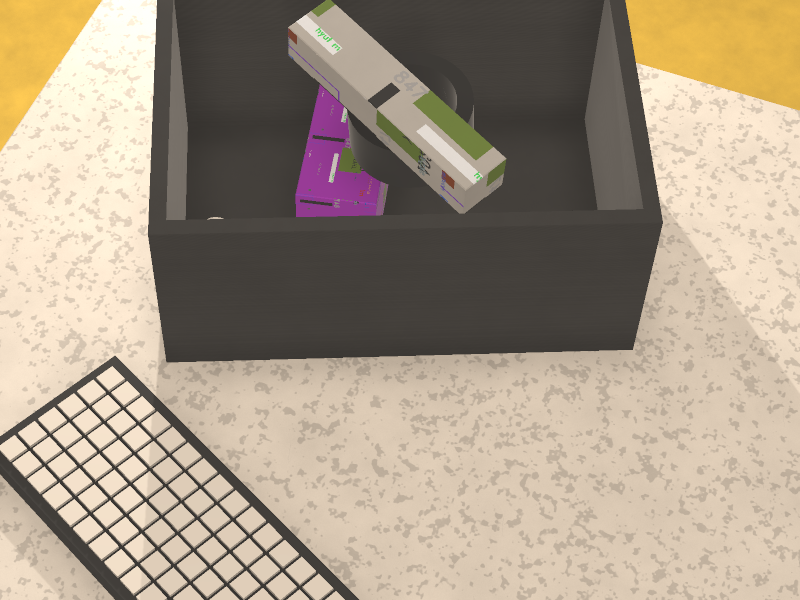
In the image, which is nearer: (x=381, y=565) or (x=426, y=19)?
(x=381, y=565)

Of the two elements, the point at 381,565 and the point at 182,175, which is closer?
the point at 381,565

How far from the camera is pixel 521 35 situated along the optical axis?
152.0 cm

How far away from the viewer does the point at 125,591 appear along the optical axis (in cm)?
132.0

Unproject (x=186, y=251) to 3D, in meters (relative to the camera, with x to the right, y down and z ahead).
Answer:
(-0.158, -0.036, 1.334)

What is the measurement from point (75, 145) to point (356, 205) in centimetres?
28.4

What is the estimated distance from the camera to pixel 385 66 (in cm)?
141.3

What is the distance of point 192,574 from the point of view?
1326 mm

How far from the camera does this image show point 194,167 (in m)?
1.568

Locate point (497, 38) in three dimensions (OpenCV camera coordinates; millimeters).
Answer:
(82, -221, 1521)

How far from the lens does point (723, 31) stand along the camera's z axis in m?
2.862

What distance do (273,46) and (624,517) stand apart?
490 millimetres

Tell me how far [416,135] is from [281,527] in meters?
0.316

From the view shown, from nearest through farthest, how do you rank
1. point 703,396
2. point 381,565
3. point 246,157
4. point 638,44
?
1. point 381,565
2. point 703,396
3. point 246,157
4. point 638,44

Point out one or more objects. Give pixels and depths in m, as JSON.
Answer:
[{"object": "box", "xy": [396, 107], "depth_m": 1.396}]

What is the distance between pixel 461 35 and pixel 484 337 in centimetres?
26.3

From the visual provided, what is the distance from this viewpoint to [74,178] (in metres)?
1.561

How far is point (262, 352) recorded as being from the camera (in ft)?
4.753
